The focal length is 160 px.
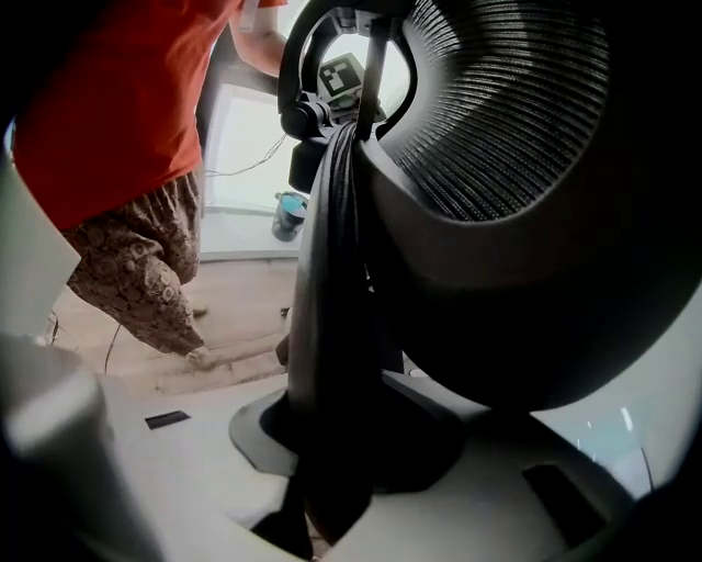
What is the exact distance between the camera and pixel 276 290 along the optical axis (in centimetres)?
102.4

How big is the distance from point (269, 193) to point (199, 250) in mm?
607

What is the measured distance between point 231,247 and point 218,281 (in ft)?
0.719

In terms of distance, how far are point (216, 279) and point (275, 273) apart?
1.236 ft

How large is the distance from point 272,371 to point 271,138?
1.325 metres

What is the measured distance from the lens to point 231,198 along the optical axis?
912 mm

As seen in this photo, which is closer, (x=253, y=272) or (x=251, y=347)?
(x=251, y=347)

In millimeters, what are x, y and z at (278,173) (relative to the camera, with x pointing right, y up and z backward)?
(-487, 703, -937)

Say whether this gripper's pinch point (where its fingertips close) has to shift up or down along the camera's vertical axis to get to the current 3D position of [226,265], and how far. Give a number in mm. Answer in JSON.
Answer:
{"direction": "up", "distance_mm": 146}

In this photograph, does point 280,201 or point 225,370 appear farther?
point 280,201

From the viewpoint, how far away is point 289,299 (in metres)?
1.050

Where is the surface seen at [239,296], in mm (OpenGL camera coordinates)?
(-656, -99, -862)

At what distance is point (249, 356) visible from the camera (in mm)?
759

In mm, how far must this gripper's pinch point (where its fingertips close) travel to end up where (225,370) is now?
926

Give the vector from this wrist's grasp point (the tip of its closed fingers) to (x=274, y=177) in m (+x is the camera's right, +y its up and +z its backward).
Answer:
(-0.508, 0.742, -0.843)

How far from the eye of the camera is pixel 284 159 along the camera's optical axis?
0.870m

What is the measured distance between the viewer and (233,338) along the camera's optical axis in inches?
29.42

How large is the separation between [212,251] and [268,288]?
40.3 centimetres

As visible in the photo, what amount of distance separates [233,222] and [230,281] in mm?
403

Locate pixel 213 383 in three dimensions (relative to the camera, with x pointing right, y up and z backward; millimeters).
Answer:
(-676, -507, -591)

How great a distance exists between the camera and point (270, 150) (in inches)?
31.14

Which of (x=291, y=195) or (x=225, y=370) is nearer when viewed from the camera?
(x=225, y=370)

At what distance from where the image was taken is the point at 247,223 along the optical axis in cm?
99.5

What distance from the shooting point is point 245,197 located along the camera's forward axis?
0.963m
